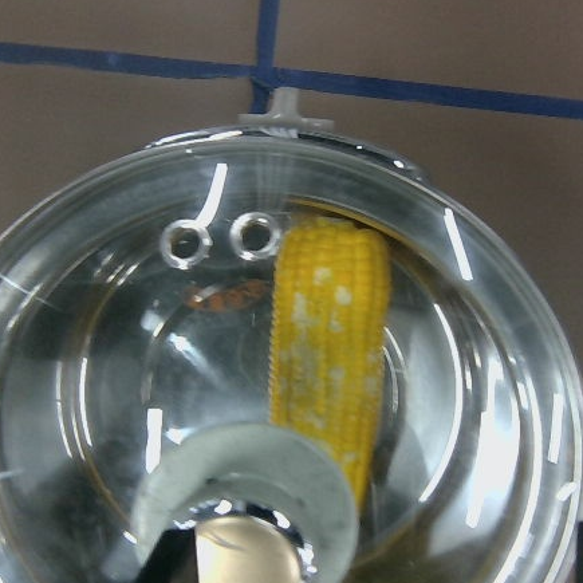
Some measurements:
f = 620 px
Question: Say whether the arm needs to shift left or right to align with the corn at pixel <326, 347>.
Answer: left

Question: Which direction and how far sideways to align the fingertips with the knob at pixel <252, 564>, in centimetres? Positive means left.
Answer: 3.4

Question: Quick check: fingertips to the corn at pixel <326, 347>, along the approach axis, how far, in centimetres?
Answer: 10.2

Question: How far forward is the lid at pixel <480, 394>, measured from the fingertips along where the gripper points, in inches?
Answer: 5.0

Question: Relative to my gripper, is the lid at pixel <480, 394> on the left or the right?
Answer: right

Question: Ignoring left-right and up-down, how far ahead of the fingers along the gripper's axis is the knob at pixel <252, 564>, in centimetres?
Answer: 0.5

